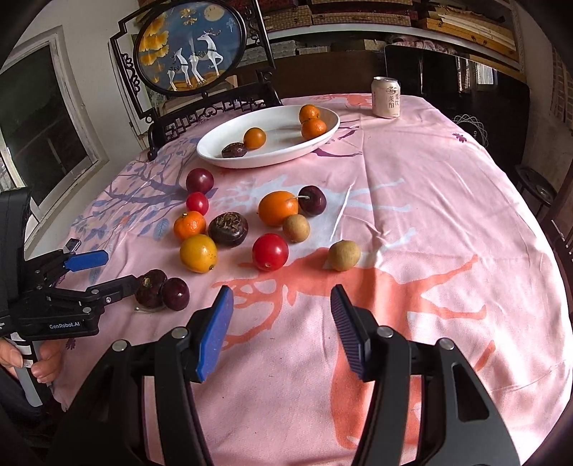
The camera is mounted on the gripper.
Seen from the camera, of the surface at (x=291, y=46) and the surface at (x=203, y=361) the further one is the surface at (x=291, y=46).
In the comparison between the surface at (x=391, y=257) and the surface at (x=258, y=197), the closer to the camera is the surface at (x=391, y=257).
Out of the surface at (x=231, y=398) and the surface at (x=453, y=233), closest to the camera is the surface at (x=231, y=398).
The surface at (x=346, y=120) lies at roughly 401 millimetres from the camera.
